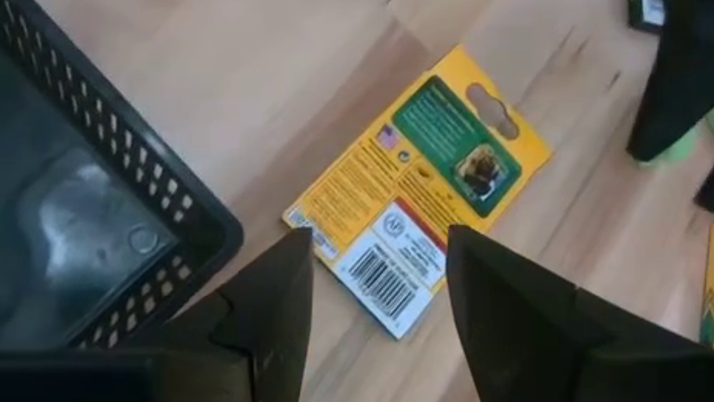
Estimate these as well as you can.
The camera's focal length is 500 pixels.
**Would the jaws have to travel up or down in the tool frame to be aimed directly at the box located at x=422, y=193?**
Down.

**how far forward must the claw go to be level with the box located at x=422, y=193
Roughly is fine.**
About 0.11 meters.

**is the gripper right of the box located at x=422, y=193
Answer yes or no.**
No.

